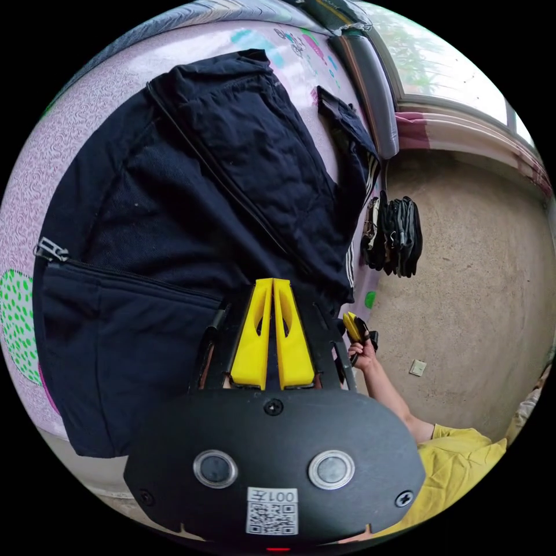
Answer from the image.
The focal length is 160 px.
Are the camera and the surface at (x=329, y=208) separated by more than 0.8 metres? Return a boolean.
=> False
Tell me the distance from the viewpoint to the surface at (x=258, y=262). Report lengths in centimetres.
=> Around 23.4 centimetres
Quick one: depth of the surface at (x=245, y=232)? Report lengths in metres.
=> Around 0.208 metres
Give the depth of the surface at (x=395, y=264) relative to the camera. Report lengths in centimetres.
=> Around 78.8 centimetres
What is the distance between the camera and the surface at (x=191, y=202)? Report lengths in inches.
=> Around 5.6 inches
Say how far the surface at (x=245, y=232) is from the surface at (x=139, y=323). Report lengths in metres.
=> Around 0.165 metres
